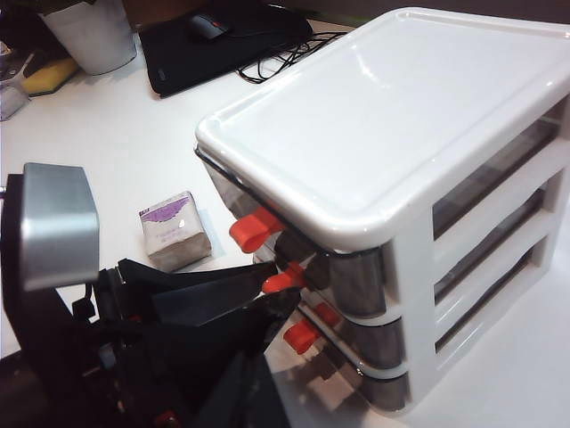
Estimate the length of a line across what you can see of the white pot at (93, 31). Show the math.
Real size ≈ 12.7 cm
Opposite edges: (65, 46), (128, 26)
Size in the image = sqrt((128 - 65)^2 + (46 - 26)^2) = 66 px
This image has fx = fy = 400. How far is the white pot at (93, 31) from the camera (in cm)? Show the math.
Distance = focal length * real size / size in the image = 400 * 12.7 / 66 = 77.0 cm
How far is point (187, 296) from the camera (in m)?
0.213
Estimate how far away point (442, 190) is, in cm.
14.4
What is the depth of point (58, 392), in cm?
15.6
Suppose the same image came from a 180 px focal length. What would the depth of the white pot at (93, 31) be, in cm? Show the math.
Distance = focal length * real size / size in the image = 180 * 12.7 / 66 = 34.6 cm
